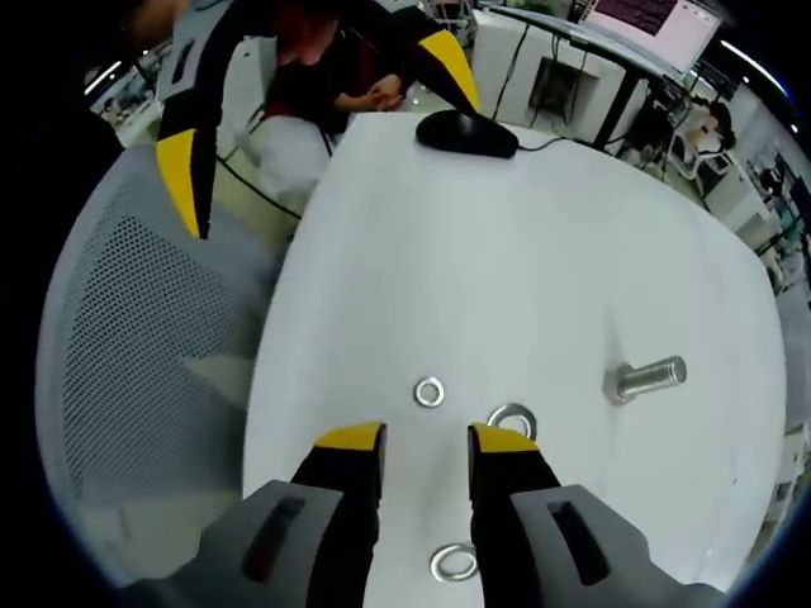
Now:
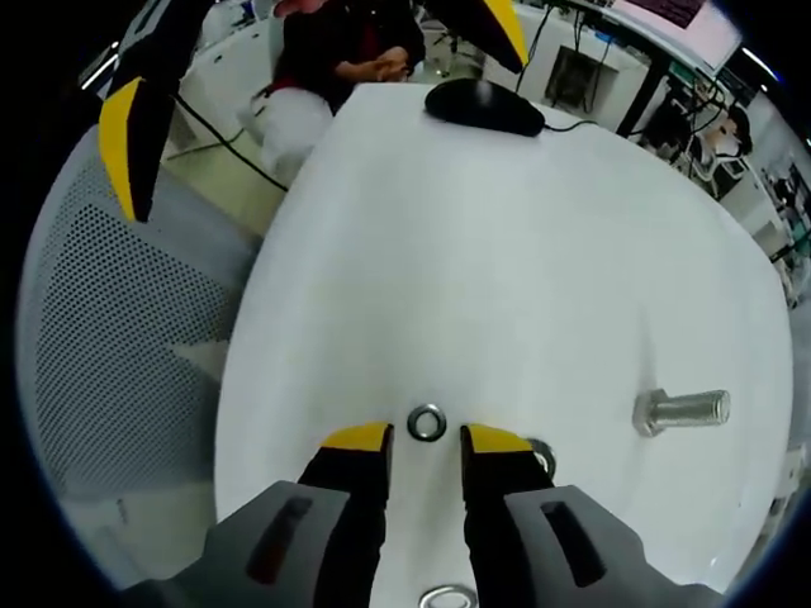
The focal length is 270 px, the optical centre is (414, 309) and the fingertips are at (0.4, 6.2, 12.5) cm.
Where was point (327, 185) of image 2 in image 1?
[336, 210]
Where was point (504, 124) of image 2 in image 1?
[485, 149]
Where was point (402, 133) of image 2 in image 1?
[397, 161]
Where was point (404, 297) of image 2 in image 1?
[404, 301]
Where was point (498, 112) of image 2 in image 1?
[478, 139]
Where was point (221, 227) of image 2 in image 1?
[249, 241]
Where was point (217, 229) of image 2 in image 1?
[246, 243]
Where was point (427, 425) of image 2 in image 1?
[429, 393]
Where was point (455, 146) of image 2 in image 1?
[443, 171]
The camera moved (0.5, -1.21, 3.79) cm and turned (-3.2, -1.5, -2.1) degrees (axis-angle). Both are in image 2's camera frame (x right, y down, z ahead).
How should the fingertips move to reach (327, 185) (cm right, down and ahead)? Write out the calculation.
In image 1: (336, 210)
Lens distortion: too large to triangulate
Depth ≈ 17.0 cm
Right of the camera ≈ -6.2 cm
Down from the camera ≈ -8.8 cm
Offset = (right, down, depth) - fingertips = (-6.2, -8.8, 17.0) - (0.4, 6.2, 12.5) = (-6.6, -15.0, 4.5) cm
Between the fingers? no
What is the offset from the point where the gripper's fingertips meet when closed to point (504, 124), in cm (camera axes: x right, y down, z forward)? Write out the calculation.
In image 1: (485, 149)
Lens distortion: too large to triangulate
Depth ≈ 18.4 cm
Right of the camera ≈ 7.8 cm
Down from the camera ≈ -16.0 cm
Offset = (right, down, depth) - fingertips = (7.8, -16.0, 18.4) - (0.4, 6.2, 12.5) = (7.4, -22.2, 5.9) cm
Between the fingers? no
